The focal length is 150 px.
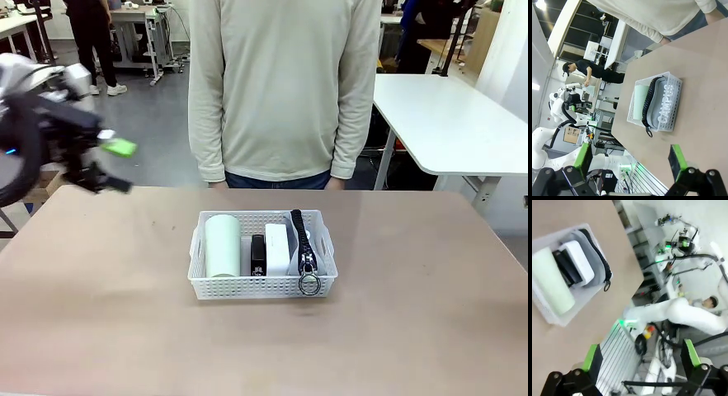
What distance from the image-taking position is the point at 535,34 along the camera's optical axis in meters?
2.621

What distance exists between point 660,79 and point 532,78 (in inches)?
152.85

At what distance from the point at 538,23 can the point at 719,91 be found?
3.570 m

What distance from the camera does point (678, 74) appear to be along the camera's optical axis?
0.564m

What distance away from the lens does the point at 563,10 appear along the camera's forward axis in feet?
13.953

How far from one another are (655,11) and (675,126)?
472mm

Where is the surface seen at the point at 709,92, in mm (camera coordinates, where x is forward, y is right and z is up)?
(401, 239, 17)

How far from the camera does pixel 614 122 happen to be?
1.135m

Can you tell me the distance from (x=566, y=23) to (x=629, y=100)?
4833 millimetres

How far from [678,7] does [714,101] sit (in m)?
0.409

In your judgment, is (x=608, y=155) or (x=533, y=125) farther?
(x=533, y=125)

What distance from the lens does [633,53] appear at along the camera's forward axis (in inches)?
91.88

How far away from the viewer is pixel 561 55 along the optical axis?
4.850m

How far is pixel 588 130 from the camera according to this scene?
2.491 metres

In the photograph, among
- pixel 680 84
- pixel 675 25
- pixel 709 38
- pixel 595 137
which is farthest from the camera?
pixel 595 137

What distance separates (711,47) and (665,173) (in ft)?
1.516

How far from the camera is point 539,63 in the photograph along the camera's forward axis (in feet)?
11.452

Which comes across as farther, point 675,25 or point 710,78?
point 675,25

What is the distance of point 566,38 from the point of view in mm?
4764

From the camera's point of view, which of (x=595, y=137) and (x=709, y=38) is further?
(x=595, y=137)

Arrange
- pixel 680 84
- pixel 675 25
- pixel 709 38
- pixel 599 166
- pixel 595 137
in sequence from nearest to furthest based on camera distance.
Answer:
pixel 709 38 < pixel 680 84 < pixel 675 25 < pixel 599 166 < pixel 595 137

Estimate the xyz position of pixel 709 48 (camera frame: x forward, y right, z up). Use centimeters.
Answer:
(42.9, 27.1, 16.7)

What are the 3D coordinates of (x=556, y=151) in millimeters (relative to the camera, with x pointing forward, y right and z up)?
(4136, -2353, -1736)
